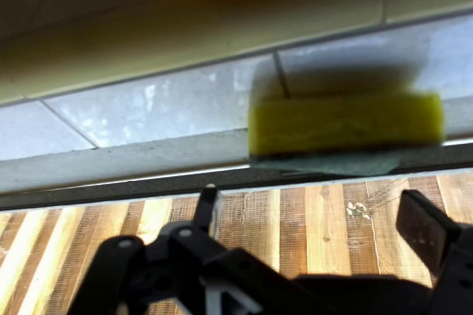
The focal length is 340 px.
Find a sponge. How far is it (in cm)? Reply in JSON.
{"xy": [344, 135], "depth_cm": 13.5}
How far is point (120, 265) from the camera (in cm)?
9.7
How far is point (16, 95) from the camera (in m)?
0.150
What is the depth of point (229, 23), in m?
0.118
